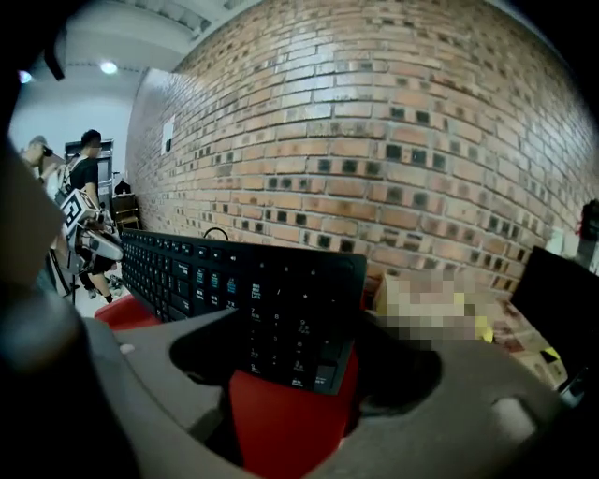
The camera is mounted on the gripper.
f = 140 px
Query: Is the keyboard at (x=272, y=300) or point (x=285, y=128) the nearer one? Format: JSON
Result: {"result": "keyboard at (x=272, y=300)"}
